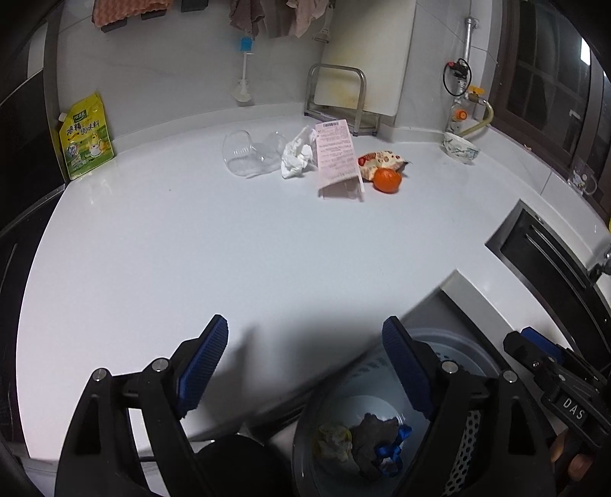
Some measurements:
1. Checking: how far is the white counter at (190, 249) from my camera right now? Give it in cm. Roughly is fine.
20 centimetres.
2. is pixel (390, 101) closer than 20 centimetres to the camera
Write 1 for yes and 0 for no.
0
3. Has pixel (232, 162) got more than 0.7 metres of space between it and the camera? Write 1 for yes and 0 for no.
0
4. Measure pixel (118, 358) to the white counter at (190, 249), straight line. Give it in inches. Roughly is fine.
5 inches.
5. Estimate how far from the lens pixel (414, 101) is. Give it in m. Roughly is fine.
0.46 metres.
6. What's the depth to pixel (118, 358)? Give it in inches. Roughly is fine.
5 inches.
